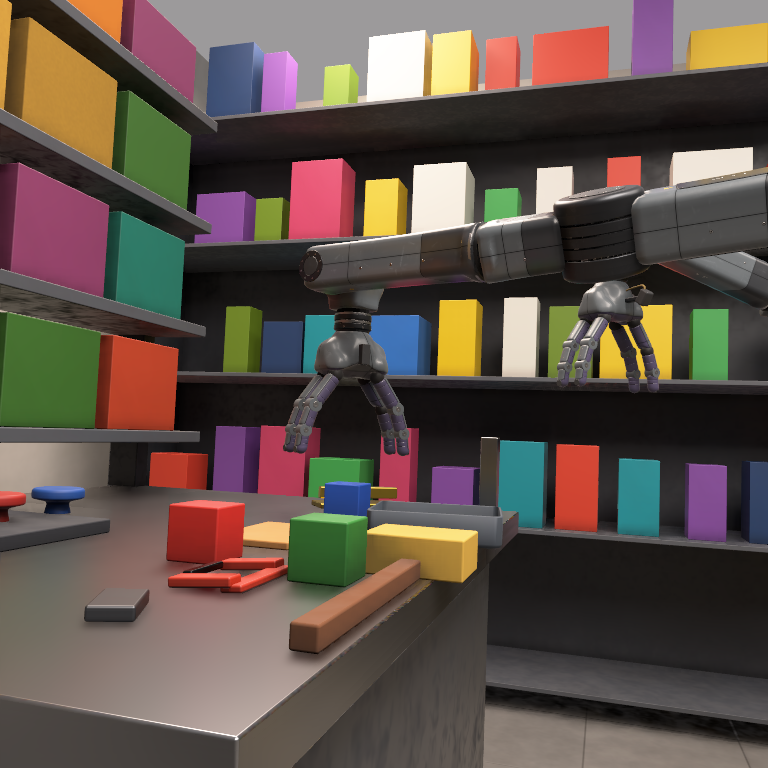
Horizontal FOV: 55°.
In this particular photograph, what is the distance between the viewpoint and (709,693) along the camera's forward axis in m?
2.380

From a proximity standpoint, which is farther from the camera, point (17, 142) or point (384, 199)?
point (384, 199)

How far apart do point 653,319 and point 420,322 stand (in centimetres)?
79.7

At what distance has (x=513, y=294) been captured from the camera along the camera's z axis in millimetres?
2911

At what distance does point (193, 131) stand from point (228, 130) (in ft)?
5.471

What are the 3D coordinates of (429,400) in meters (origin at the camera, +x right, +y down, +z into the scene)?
(0.186, 0.067, 2.978)

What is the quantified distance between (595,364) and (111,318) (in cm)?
204.1

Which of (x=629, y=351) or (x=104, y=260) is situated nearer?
(x=104, y=260)

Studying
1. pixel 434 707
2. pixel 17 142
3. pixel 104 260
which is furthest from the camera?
pixel 104 260

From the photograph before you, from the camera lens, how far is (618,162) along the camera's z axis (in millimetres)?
2497

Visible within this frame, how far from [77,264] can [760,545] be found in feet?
6.903

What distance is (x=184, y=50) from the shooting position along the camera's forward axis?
133.3 centimetres

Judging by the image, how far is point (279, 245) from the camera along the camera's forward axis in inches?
109.62

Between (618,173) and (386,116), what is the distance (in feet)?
2.930

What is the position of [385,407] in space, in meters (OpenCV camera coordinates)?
(0.002, 0.039, 1.201)

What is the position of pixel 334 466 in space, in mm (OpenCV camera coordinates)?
(-180, 300, 2660)

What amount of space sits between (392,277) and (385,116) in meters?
1.983

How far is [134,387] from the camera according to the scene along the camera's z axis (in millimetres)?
1211

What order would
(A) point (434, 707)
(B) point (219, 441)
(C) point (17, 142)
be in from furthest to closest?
(B) point (219, 441) > (C) point (17, 142) > (A) point (434, 707)

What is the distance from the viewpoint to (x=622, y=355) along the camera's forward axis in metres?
1.369

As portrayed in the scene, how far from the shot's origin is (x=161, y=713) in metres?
0.305

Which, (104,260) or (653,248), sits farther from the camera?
(104,260)

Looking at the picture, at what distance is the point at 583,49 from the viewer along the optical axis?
252.6 cm
